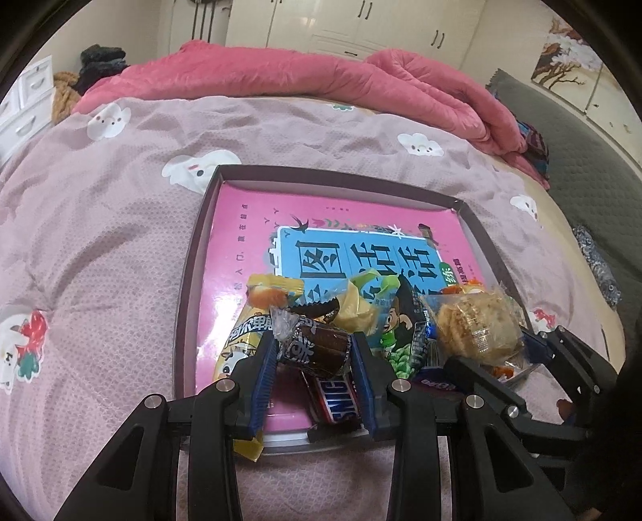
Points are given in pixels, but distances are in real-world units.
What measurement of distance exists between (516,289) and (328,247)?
0.683 feet

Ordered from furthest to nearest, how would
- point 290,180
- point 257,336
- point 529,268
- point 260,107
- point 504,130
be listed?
point 504,130
point 260,107
point 529,268
point 290,180
point 257,336

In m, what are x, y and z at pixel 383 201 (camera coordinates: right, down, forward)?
(0.077, -0.082, 0.264)

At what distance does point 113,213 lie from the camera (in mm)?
164

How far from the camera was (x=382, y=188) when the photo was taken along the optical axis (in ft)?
0.834

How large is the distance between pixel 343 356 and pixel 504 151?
49.59 inches

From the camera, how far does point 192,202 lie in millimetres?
193

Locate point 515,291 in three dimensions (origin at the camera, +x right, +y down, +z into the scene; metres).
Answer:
(0.214, 0.018, 0.202)

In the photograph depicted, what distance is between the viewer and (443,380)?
120 millimetres

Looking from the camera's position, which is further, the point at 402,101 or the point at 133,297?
the point at 402,101

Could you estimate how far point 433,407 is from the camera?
0.063 m

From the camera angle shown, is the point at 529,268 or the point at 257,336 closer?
the point at 257,336

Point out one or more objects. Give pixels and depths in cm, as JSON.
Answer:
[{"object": "shallow box tray", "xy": [188, 256], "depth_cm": 14.3}, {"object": "pale pink quilt", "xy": [119, 240], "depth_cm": 16.0}, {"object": "brown wrapped candy", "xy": [316, 351], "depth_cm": 10.5}]

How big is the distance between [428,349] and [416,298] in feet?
0.099

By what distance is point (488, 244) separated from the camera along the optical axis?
24.2 centimetres

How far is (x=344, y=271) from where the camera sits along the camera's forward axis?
0.201 metres

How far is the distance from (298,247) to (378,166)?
18.3cm

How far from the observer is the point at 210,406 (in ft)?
0.207
